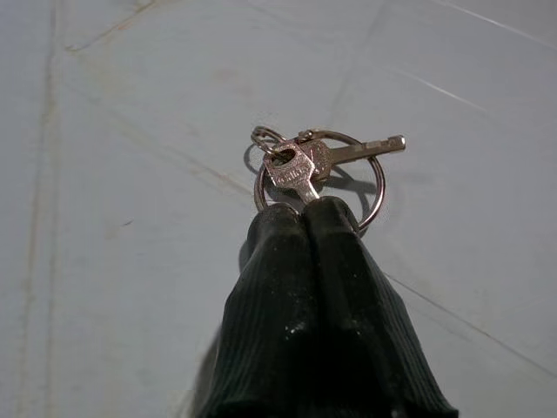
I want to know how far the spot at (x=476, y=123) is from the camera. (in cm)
Approximately 15.0 cm.

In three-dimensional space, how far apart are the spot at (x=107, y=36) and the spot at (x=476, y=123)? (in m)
Best guess: 0.162 m.

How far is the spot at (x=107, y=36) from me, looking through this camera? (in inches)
That's 5.9 in.

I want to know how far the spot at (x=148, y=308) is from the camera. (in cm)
Its depth is about 9.1 cm.

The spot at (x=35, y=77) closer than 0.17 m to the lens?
yes

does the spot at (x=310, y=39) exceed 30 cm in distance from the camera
no

